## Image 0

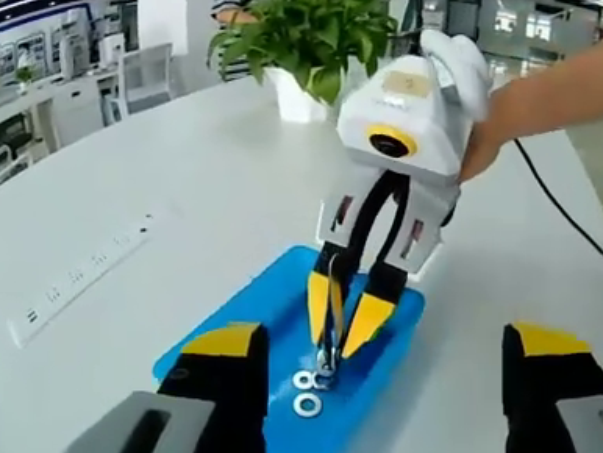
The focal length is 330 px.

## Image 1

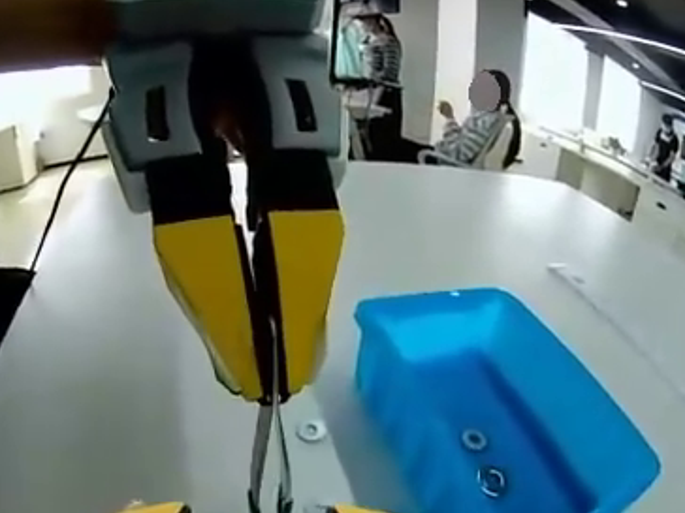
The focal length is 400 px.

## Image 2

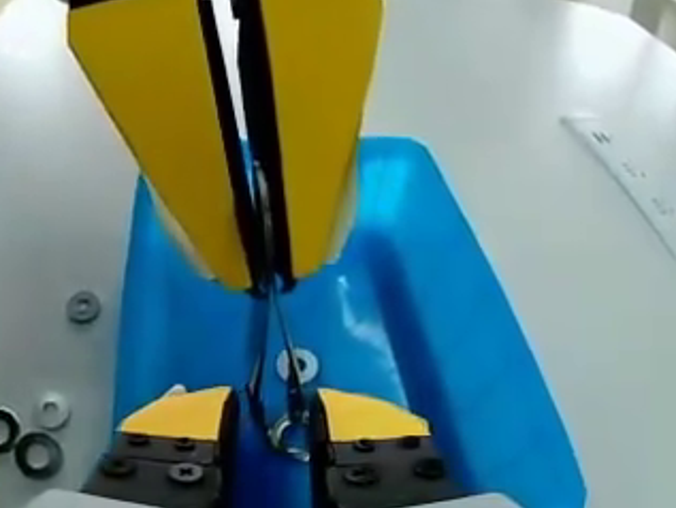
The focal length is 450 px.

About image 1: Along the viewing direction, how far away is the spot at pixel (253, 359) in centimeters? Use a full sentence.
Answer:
From where the picture was taken, the spot at pixel (253, 359) is about 8.9 cm away.
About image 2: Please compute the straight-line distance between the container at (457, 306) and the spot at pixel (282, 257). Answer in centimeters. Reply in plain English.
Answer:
Straight-line distance, the container at (457, 306) to the spot at pixel (282, 257): 11.3 cm.
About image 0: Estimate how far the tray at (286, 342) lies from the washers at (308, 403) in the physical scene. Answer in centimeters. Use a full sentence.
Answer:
Between the washers at (308, 403) and the tray at (286, 342), the distance is 5.9 cm.
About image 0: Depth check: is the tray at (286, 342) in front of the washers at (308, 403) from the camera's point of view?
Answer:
Nope.
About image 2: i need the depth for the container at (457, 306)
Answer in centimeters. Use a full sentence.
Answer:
The container at (457, 306) has a depth from the camera of 16.5 cm.
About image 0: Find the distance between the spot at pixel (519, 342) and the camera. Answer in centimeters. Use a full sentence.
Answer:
From the lens, the spot at pixel (519, 342) is about 8.2 cm away.
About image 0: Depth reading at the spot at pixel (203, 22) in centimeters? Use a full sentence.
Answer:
From the look of it, the spot at pixel (203, 22) is 261.1 cm from the camera.
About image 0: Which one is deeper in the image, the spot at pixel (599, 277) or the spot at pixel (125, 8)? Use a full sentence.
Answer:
Out of the spot at pixel (125, 8) and the spot at pixel (599, 277), the one further from the camera is the spot at pixel (125, 8).
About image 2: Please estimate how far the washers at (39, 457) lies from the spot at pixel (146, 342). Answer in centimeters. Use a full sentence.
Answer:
Going straight from the washers at (39, 457) to the spot at pixel (146, 342) covers 6.6 cm.
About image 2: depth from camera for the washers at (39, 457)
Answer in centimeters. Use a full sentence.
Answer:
The distance from the camera to the washers at (39, 457) is 12.7 cm.
